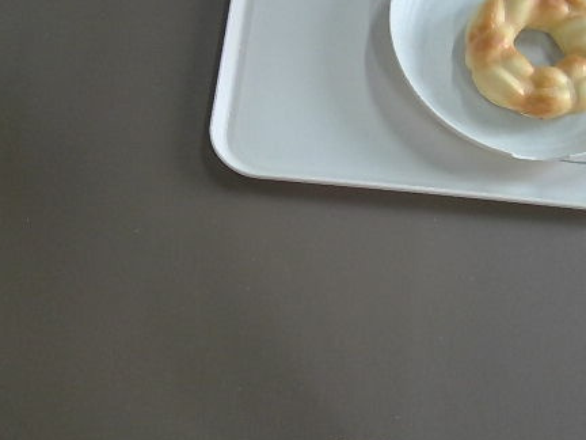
the spot at (261, 428) depth from viewpoint:
14.8 inches
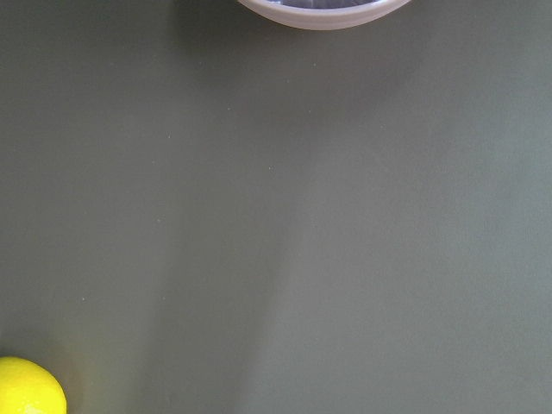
the spot at (124, 339) depth from viewpoint:
13.2 inches
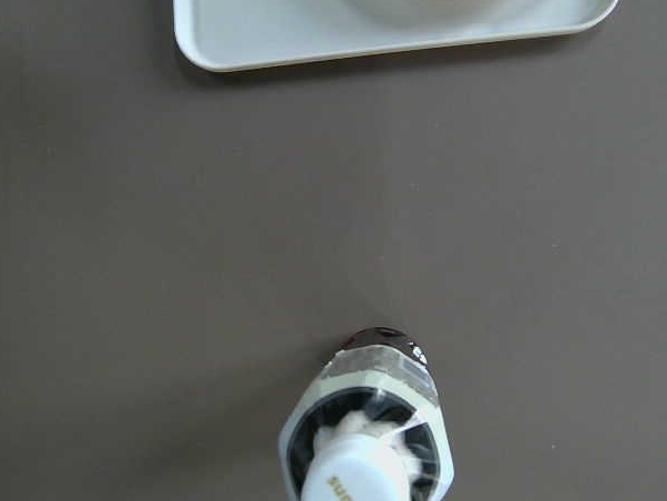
the spot at (290, 145) depth from viewpoint:
14.4 inches
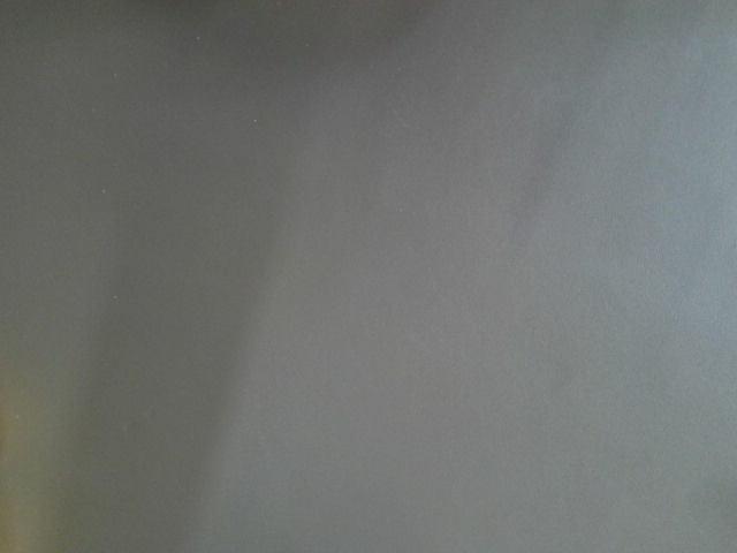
the spot at (57, 177) depth from viewpoint:
12.5 inches
